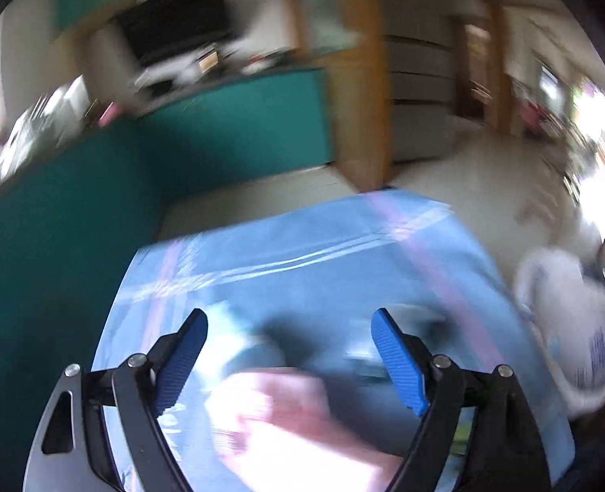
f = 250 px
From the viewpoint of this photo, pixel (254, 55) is 1.518 m away.
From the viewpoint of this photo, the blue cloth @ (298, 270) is 0.306 m away.
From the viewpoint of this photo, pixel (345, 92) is 1.208 m away.
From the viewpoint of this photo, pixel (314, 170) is 1.782 m away.
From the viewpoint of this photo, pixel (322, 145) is 1.676 m away.
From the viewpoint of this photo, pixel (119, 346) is 0.229 m away.
